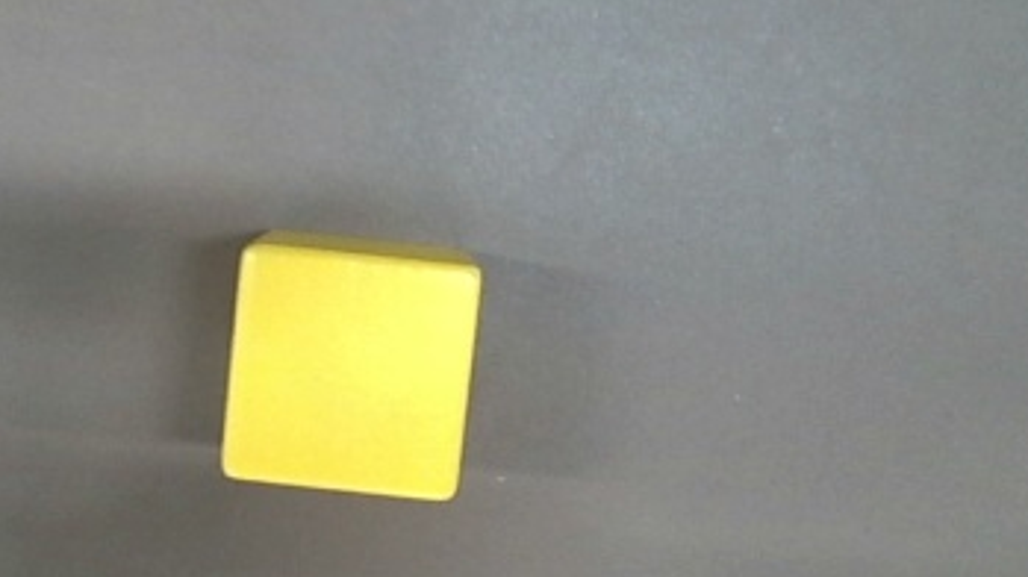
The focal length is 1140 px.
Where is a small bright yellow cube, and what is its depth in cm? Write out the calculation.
Pixel: (354, 334)
Opposite edges: (234, 352), (471, 378)
Span in pixels = √((471 - 234)² + (378 - 352)²) = 238 px
Physical span ≈ 4.9 cm
Depth = focal length × physical span / span in pixels = 1140 × 4.9 / 238 = 23.5 cm
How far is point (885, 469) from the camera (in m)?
0.278
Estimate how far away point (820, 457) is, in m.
0.278
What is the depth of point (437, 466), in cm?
23.5
